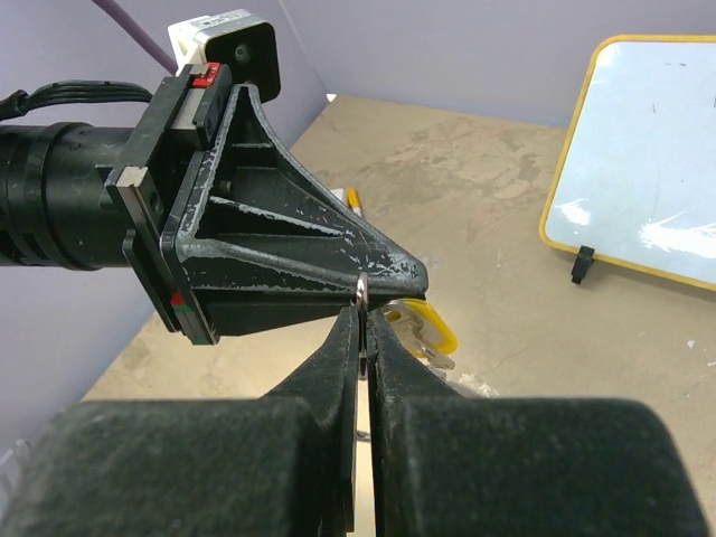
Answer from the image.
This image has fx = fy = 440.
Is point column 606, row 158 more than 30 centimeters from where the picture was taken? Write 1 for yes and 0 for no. 1
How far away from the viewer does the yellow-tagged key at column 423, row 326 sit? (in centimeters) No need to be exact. Somewhere near 16 centimeters.
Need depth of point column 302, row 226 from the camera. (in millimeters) About 157 millimeters from the camera.
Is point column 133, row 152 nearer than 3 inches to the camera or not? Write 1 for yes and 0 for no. 0
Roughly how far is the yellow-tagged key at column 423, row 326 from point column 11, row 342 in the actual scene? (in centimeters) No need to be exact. That's roughly 62 centimeters.
